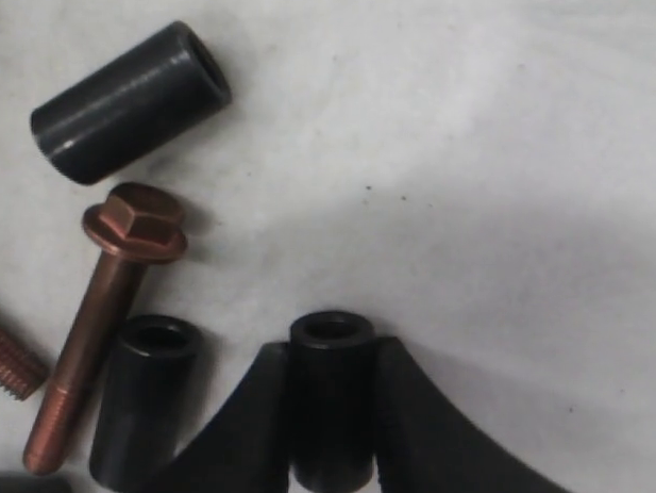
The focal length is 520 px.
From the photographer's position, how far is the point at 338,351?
9.9 cm

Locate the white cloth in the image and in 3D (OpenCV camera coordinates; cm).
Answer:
(465, 148), at (2.7, -1.9, 10.1)

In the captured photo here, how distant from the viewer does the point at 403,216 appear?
0.105 m

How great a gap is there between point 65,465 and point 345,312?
78 mm

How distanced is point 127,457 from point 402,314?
0.064 meters

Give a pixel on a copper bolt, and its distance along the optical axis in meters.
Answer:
(103,308), 0.104 meters

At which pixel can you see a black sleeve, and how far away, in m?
[329,409], 0.102 m

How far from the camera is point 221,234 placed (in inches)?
4.25

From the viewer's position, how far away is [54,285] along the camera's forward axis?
11.3 cm

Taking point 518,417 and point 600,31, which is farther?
point 518,417

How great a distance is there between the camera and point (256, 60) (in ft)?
0.319

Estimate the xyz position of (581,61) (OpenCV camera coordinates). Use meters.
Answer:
(0.047, -0.034, 0.095)

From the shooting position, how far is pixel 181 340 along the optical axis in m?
0.112

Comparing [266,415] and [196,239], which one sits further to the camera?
[196,239]

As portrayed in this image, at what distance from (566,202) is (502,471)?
56 millimetres

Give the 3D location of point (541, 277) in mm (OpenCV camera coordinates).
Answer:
(44, 6, 108)

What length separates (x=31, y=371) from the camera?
115mm

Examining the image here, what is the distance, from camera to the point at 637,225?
104mm

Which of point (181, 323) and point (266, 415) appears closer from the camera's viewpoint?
point (266, 415)

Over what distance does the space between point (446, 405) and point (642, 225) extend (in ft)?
0.179
